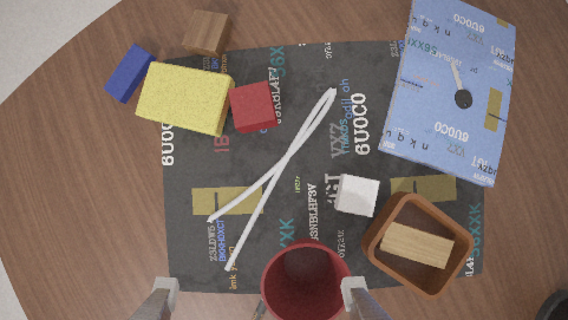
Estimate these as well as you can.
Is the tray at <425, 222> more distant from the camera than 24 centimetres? Yes
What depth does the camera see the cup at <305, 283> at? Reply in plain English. That's 35.1 centimetres.
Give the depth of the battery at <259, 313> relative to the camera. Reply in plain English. I'd estimate 34.8 centimetres.
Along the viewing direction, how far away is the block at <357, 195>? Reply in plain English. Maybe 32.2 centimetres.
